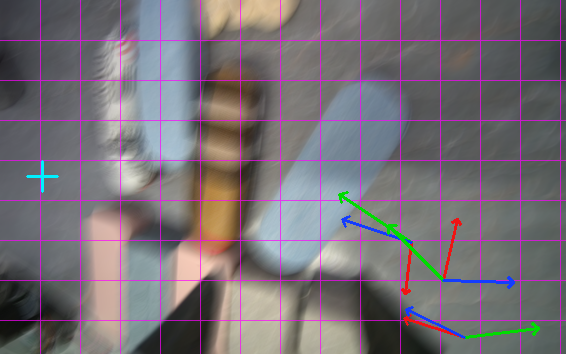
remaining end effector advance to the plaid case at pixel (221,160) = 92 mm
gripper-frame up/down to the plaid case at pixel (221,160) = 21 mm up
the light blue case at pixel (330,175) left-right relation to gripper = right
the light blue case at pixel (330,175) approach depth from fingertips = 74 mm
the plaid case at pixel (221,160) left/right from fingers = 54 mm to the left
